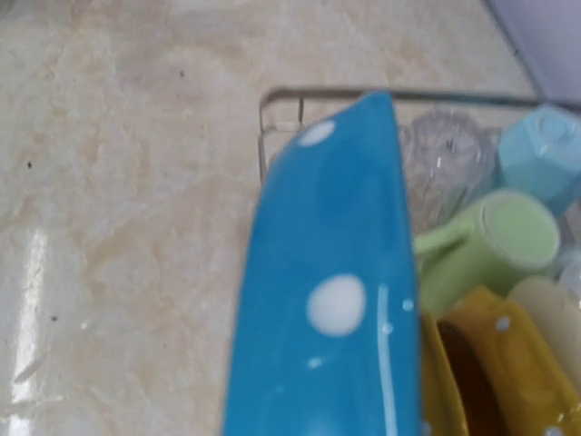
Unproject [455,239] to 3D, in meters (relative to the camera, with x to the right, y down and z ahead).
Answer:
(0.105, 0.013, 0.277)

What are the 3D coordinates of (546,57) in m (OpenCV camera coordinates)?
(0.345, -0.213, 0.548)

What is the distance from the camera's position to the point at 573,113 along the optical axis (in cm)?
51.5

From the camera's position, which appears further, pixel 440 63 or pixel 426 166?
pixel 440 63

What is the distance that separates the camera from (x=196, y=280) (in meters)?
0.369

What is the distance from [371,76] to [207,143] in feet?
0.684

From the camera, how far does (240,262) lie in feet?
1.242

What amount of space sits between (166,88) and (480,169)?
32.7 centimetres

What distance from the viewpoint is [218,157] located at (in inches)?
17.05

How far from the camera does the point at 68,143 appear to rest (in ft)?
1.399

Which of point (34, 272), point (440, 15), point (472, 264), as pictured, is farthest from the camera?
point (440, 15)

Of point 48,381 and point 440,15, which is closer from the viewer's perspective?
point 48,381

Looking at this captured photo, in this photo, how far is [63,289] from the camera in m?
0.352

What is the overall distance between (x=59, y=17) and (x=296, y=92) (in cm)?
32.6

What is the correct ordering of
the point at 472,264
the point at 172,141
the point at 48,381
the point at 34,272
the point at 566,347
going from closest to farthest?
the point at 566,347 → the point at 472,264 → the point at 48,381 → the point at 34,272 → the point at 172,141

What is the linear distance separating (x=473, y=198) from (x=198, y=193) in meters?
0.233

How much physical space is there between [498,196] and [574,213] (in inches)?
9.27

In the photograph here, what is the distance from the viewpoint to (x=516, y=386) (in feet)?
0.528

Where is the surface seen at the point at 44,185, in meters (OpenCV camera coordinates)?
(-0.223, -0.030, 0.399)

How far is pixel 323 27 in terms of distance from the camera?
1.816 ft

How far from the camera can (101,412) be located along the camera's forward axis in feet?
1.009

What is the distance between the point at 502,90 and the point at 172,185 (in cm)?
40.8

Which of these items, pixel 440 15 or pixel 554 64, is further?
pixel 440 15
